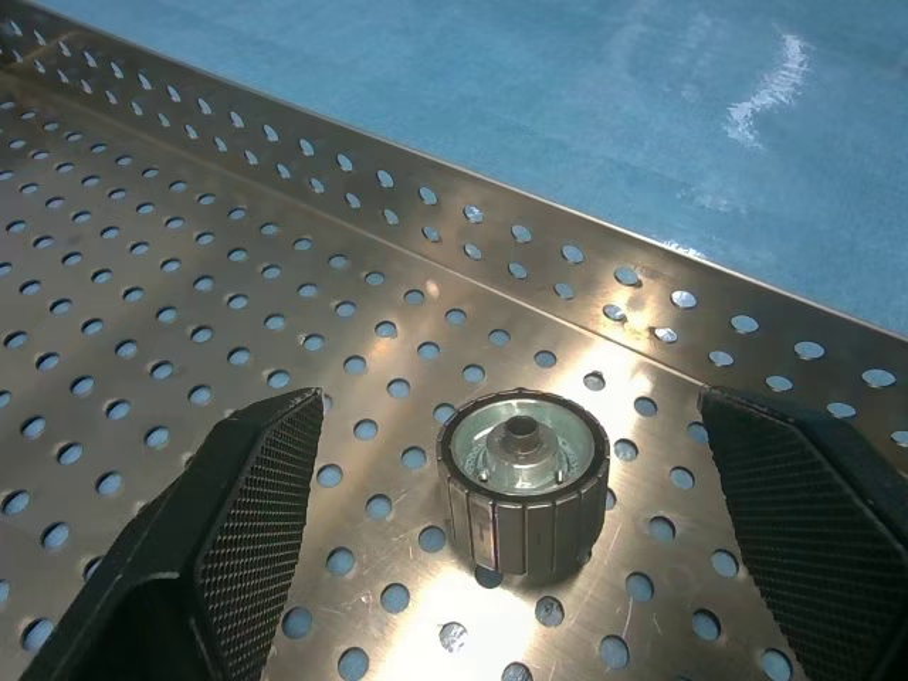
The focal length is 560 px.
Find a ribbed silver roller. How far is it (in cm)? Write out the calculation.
Position in the image: (521, 453)
Edge pixels: (522, 389), (522, 573)
Size in the image = 573 - 389 = 184 px
True size ~ 4.3 cm
Distance from the camera = focal length * true size / size in the image = 560 * 4.3 / 184 = 13.1 cm
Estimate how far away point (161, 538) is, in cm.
6.0
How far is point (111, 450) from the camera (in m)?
0.16
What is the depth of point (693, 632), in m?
0.13
